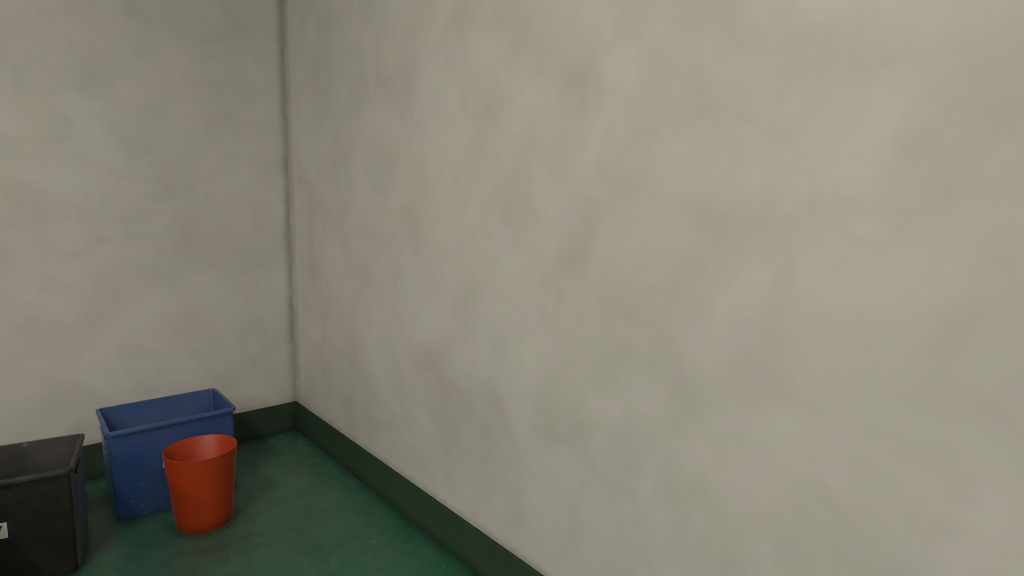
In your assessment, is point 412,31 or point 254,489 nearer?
point 412,31

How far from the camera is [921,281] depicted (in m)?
0.798

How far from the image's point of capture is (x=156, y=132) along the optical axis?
2.194 m

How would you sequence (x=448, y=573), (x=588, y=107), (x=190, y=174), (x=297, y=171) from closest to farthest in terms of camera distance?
(x=588, y=107), (x=448, y=573), (x=190, y=174), (x=297, y=171)

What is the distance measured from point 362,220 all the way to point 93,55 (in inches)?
44.83

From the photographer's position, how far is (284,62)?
8.108ft

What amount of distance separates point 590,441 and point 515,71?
2.966 feet

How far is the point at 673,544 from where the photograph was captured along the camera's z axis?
1148 millimetres

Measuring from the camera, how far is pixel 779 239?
3.088 feet

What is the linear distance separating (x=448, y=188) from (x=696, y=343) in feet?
2.847

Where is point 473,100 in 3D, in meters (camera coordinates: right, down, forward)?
(-0.103, -0.503, 1.515)

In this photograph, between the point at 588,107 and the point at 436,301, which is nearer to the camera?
the point at 588,107

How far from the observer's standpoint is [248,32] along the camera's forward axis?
2.367m

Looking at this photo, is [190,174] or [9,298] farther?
[190,174]

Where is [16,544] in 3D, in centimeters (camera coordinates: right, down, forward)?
(-136.8, 70.8, 155.8)

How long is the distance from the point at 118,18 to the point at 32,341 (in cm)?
121.4

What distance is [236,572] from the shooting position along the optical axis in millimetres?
1655

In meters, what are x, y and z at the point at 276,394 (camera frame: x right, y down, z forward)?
(-1.097, 0.496, 2.629)

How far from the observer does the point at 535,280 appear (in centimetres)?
139.0

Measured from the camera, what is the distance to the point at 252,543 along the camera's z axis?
1797 mm

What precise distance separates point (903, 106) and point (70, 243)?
2508 millimetres

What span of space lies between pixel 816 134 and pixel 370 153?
1465 mm

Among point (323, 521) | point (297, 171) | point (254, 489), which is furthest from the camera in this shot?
point (297, 171)
